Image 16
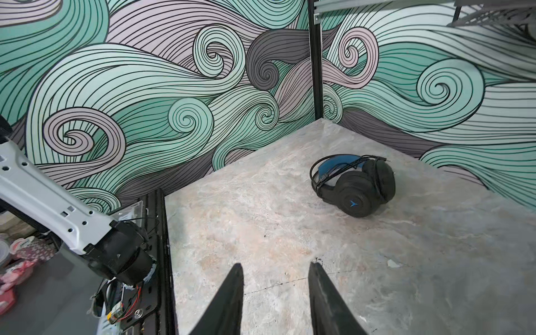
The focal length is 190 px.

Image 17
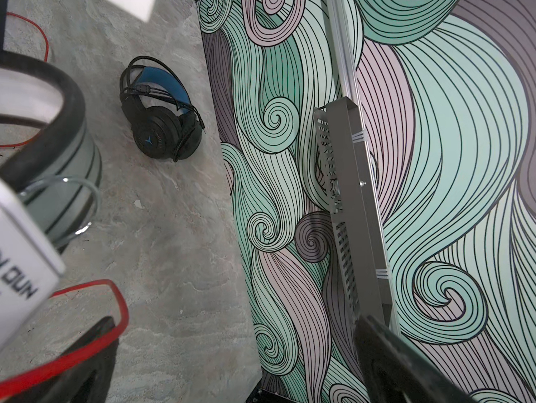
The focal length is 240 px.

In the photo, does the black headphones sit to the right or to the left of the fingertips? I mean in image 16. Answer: right
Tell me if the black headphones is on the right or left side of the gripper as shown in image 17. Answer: left
